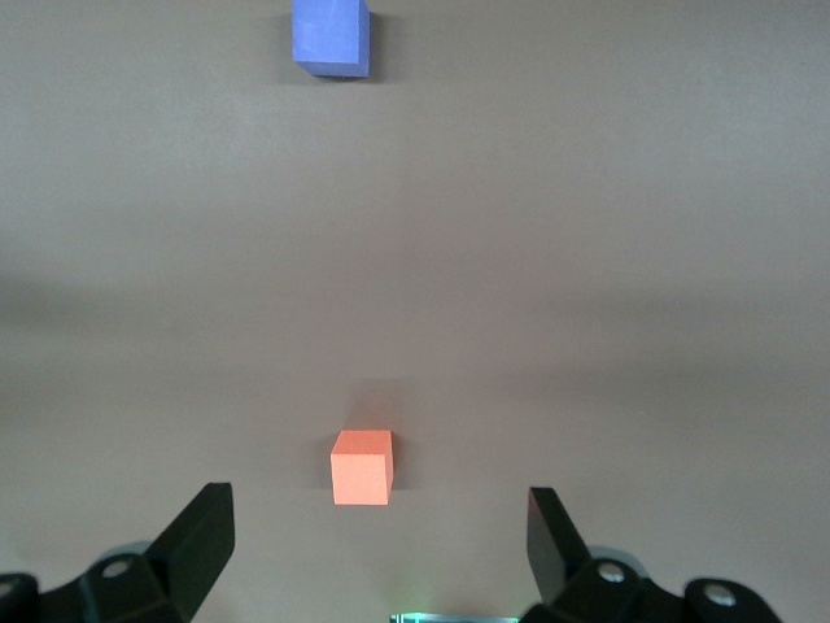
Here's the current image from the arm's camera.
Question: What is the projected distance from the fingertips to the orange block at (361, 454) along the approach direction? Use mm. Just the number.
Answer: 377

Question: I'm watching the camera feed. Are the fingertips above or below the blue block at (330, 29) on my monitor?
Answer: below

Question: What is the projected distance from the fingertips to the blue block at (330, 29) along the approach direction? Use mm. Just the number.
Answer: 310

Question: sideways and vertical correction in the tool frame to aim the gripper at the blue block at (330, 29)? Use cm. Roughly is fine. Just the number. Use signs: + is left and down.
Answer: [6, -28]

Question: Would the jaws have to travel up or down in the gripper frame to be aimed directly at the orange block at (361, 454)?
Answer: down

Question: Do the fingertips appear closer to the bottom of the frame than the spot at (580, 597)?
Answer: no

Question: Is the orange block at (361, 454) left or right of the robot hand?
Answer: left

